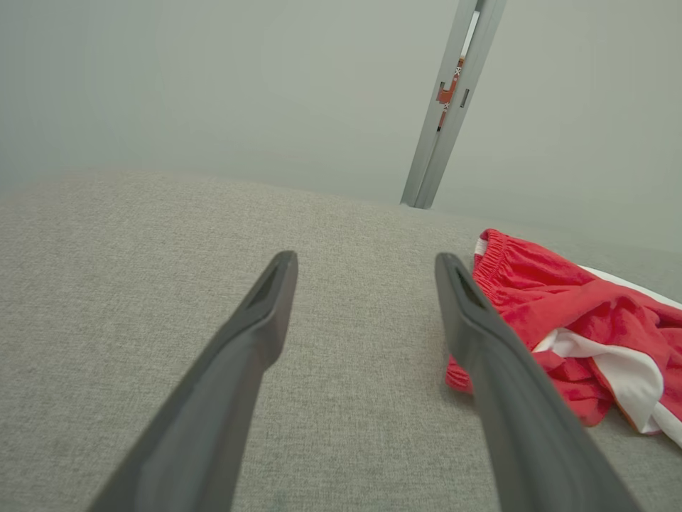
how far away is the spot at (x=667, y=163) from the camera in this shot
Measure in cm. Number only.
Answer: 72.6
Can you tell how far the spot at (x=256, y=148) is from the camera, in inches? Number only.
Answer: 28.2
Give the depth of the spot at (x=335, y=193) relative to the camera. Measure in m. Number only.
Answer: 0.772
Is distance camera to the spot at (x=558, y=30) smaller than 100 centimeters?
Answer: Yes
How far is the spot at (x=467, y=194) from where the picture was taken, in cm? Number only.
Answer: 77.6
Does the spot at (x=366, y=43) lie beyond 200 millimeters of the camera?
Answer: Yes
